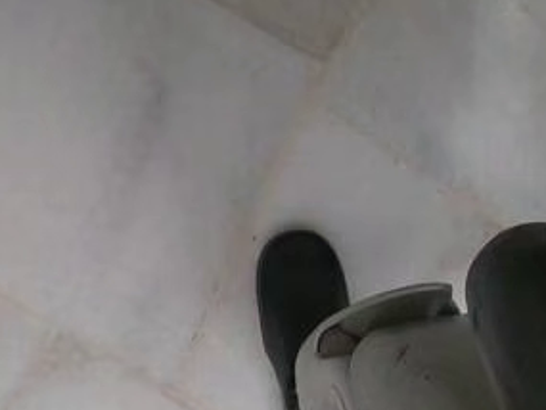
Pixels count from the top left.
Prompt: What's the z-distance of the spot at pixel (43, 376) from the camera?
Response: 57.1cm

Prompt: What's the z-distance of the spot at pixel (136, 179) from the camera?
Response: 57.0cm

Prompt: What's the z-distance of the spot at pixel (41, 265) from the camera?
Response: 56.8cm

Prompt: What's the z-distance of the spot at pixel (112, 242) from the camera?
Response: 57.1cm

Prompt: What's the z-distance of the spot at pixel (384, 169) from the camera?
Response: 58.4cm

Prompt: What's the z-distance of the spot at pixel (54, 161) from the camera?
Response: 56.5cm

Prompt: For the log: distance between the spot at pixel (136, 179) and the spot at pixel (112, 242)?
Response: 5.1cm

